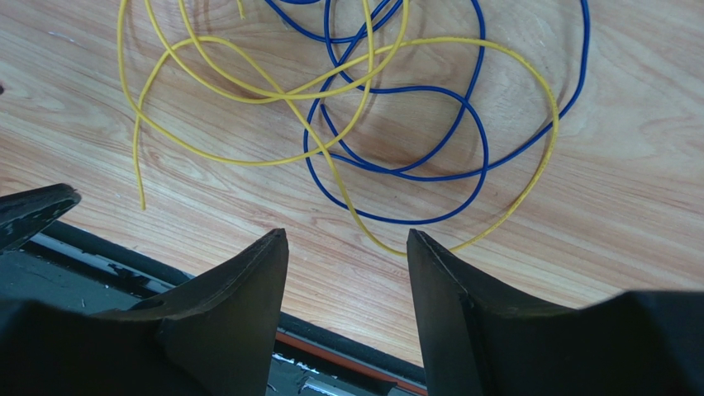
the spot at 111,270 depth beyond the spot at 486,130: 0.101 m
distance camera to the spot at 432,376: 0.102 m
the spot at 596,242 depth: 0.165 m
distance from camera to the spot at 225,54: 0.158 m
the spot at 294,134 depth: 0.169 m
